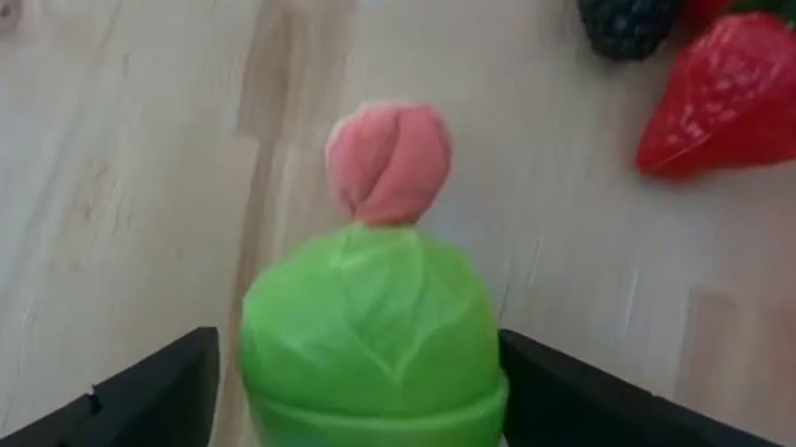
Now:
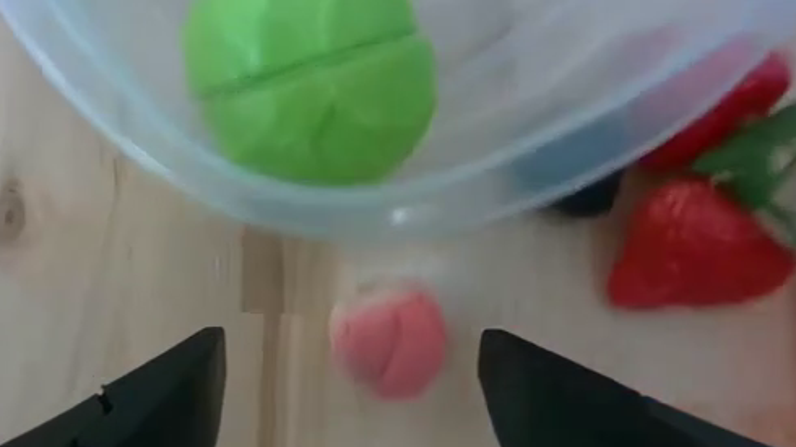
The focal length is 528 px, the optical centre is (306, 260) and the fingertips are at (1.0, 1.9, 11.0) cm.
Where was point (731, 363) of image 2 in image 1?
[771, 249]
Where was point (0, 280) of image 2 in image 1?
out of view
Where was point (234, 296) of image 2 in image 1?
[230, 118]
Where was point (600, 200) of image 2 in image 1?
[647, 35]
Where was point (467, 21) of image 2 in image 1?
out of view
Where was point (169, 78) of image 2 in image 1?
out of view
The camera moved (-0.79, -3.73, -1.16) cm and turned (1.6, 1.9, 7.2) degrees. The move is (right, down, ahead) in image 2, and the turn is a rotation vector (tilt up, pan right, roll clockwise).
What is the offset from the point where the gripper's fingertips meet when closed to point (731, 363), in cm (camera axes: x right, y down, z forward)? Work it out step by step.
In image 1: (771, 249)
Lens distortion: small
With the camera's turn undone = (771, 249) rotated by (-1.6, -1.9, -7.2) degrees = (736, 208)
Disparity in y = 208 - 363 = -155 px
Pixels from centre = 208 - 260 = -52 px
Depth = (focal length × move down - pixels from centre × move ahead) / disparity = (528 × (-3.73) - (-52) × (-1.16)) / (-155) = (-1969.44 - 60.32) / (-155) = -2029.76 / (-155) = 13.1 cm
Right of the camera ≈ 10.7 cm
Down from the camera ≈ 2.6 cm
Offset = (right, down, depth) - fingertips = (10.7, 2.6, 13.1) - (1.0, 1.9, 11.0) = (9.7, 0.7, 2.1) cm
Would the fingertips close on that exact spot? no
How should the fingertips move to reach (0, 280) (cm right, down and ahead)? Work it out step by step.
In image 1: out of view, so can't triangulate
Depth ≈ 12.6 cm
Right of the camera = (x - centre x) × depth / focal length = (0 - 306) × 12.6 / 528 = -7.3 cm
Down from the camera = (y - centre y) × depth / focal length = (280 - 260) × 12.6 / 528 = 0.5 cm
Offset = (right, down, depth) - fingertips = (-7.3, 0.5, 12.6) - (1.0, 1.9, 11.0) = (-8.3, -1.4, 1.6) cm
Would the fingertips close on that exact spot? no
